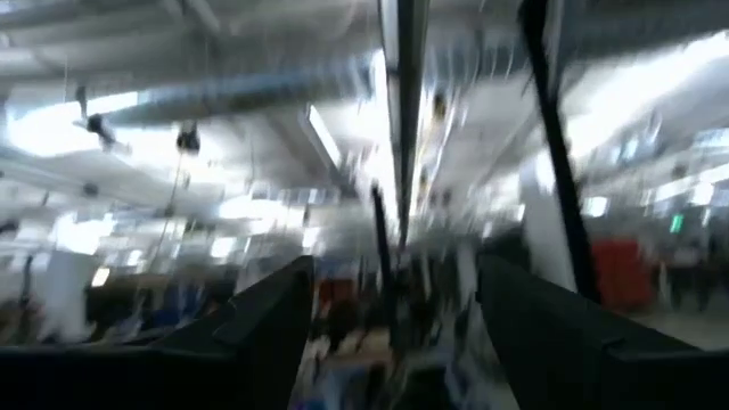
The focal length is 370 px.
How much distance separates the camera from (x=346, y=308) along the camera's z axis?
113.30 inches

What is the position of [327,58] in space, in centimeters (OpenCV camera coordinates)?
(-26.4, -99.6, 245.6)

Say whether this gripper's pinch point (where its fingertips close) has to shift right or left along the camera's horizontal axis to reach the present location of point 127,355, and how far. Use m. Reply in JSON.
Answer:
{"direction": "left", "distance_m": 0.033}

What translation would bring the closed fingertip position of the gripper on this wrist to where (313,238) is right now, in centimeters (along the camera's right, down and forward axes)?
(-66.1, 35.5, 442.0)

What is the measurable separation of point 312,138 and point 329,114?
1.355 feet

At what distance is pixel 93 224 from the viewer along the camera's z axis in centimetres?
410.7

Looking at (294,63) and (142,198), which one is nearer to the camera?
(294,63)

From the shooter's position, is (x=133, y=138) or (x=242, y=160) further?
(x=242, y=160)

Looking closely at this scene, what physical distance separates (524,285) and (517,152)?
382.4cm

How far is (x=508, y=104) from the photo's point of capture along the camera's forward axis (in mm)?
2972

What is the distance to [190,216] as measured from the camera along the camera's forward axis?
174.43 inches

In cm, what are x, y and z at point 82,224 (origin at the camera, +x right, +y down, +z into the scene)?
(-316.4, 18.8, 406.3)

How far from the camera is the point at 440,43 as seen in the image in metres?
2.430

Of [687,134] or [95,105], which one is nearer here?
[95,105]

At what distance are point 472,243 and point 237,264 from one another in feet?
9.019

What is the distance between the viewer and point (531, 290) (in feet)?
0.265

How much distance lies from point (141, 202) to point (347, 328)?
10.104ft

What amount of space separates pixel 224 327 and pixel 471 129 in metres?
3.422

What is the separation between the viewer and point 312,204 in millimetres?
4591

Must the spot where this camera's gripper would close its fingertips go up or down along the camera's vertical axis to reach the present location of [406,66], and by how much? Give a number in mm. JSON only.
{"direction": "up", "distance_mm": 761}

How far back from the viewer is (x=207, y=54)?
2379 millimetres

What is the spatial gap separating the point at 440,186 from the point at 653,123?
1.968 meters

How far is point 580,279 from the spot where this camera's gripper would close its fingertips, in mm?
737

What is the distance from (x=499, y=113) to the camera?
3.078 m

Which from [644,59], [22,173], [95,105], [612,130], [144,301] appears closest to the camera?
[644,59]

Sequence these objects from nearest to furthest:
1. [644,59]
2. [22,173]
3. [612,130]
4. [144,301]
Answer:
[644,59] < [612,130] < [22,173] < [144,301]

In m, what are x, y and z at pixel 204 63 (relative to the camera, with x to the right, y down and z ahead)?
(-1.083, -0.965, 2.442)
